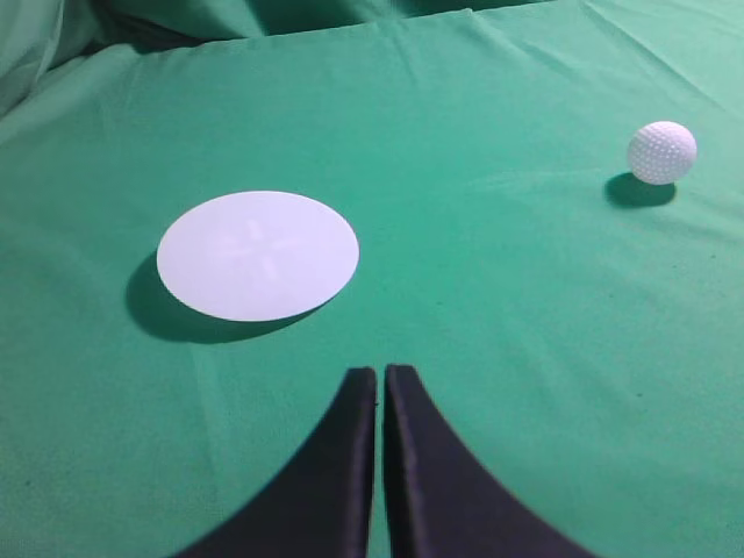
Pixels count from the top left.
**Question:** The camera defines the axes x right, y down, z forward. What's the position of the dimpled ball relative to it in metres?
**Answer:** (0.177, -0.066, 0.351)

